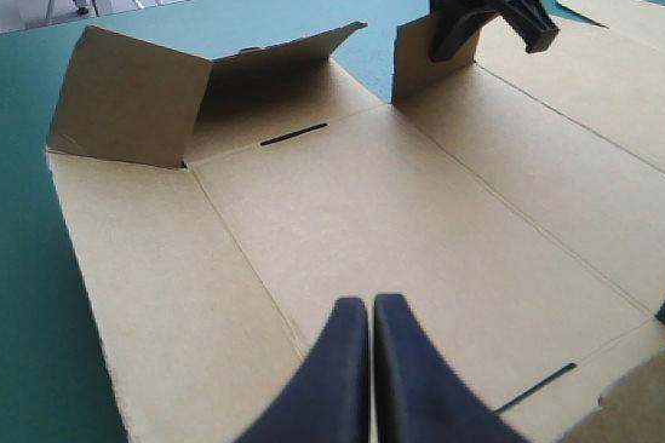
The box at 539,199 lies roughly 329 mm from the fingertips.
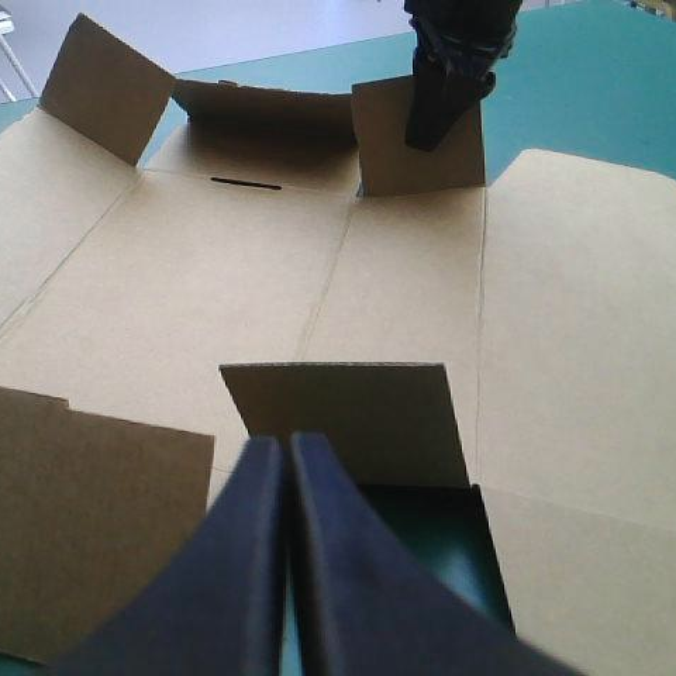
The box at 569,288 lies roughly 383 mm from the fingertips.
